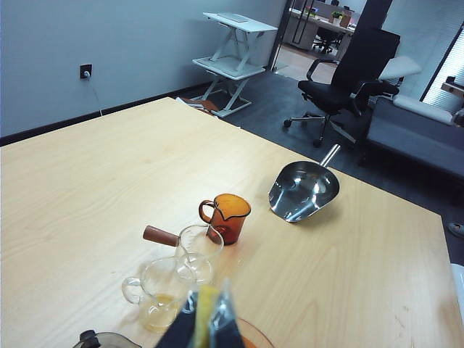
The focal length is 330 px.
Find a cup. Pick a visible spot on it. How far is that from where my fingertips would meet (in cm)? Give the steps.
Where the fingertips would meet: at (206, 306), depth ≈ 9.5 cm
Cup: at (230, 208), depth ≈ 49.9 cm
Ahead = object depth − fingertip depth = 49.9 − 9.5 = 40.4 cm
Right of the fingertips ≈ -0.2 cm
Down from the fingertips ≈ 1.3 cm
Total distance = √(ahead² + right² + down²) = √(40.4² + (-0.2)² + 1.3²) = 40.4 cm
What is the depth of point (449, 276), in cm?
59.9
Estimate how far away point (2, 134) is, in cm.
183.0
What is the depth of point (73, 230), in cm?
46.4
